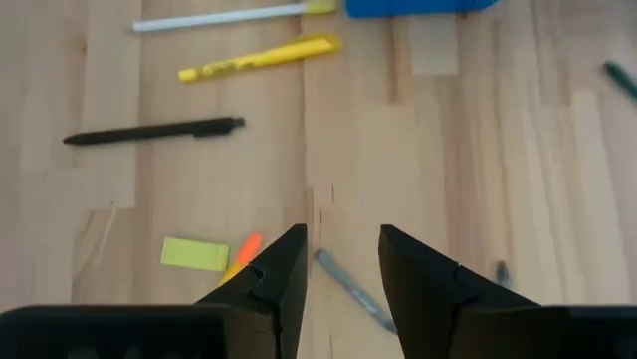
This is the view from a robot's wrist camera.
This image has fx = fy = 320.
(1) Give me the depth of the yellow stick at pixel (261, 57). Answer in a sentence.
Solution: From where the picture was taken, the yellow stick at pixel (261, 57) is about 0.267 m away.
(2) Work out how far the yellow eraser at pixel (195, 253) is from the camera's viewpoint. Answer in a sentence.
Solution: Seen from the camera, the yellow eraser at pixel (195, 253) lies at a depth of 0.246 m.
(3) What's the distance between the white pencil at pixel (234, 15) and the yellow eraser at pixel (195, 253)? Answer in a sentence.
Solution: In the real scene, the white pencil at pixel (234, 15) and the yellow eraser at pixel (195, 253) are separated by 0.200 m, point to point.
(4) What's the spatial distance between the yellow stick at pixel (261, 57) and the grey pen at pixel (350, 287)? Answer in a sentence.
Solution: Taking depth into account, the yellow stick at pixel (261, 57) and the grey pen at pixel (350, 287) are 0.198 m apart.
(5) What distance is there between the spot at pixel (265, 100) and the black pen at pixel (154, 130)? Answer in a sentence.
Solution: A string stretched from the spot at pixel (265, 100) to the black pen at pixel (154, 130) would measure 0.092 m.
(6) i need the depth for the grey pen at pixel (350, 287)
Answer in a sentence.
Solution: Measured from the camera, the grey pen at pixel (350, 287) is 0.247 m away.
